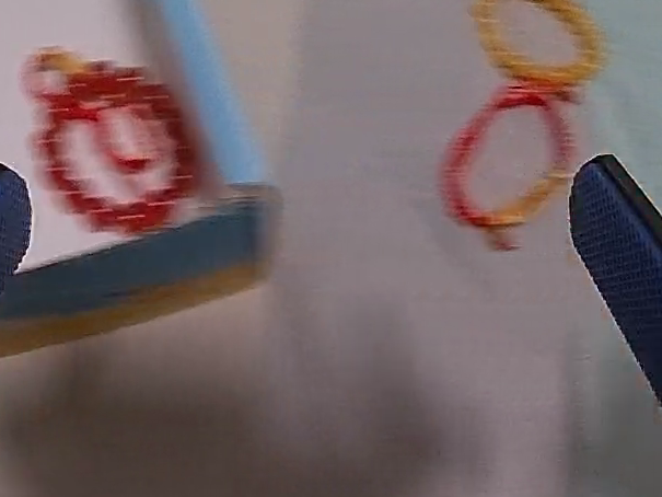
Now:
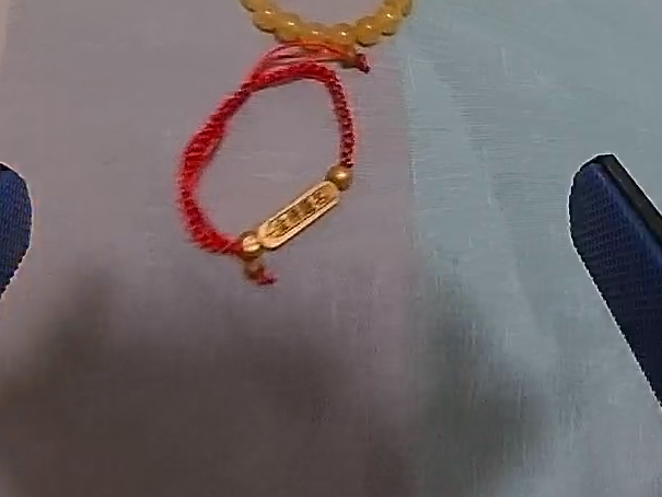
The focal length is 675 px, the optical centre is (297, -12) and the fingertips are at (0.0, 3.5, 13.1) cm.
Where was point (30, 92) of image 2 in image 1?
[318, 97]
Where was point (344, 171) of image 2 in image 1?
[557, 173]
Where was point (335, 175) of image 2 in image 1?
[551, 176]
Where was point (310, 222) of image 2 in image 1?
[536, 208]
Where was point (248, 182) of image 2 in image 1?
[494, 175]
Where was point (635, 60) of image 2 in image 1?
out of view
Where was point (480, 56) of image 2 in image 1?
[647, 101]
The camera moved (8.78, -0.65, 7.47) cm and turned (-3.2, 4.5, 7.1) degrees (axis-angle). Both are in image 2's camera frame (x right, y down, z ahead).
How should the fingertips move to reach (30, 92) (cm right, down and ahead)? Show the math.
Same point in image 1: (318, 97)
Lens distortion: too large to triangulate
Depth: about 22.9 cm
Right of the camera: about -9.7 cm
Down from the camera: about 3.8 cm
From the fingertips = (right, down, depth) - fingertips = (-9.7, 3.8, 22.9) - (0.0, 3.5, 13.1) = (-9.7, 0.3, 9.8) cm
Would closing now pinch that exact spot? no
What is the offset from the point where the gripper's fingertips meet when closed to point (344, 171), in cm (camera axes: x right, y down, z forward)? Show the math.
Same point in image 1: (557, 173)
Lens distortion: too large to triangulate
Depth: about 21.1 cm
Right of the camera: about 1.5 cm
Down from the camera: about 5.9 cm
From the fingertips = (right, down, depth) - fingertips = (1.5, 5.9, 21.1) - (0.0, 3.5, 13.1) = (1.5, 2.4, 8.0) cm
Would closing now pinch that exact spot? no
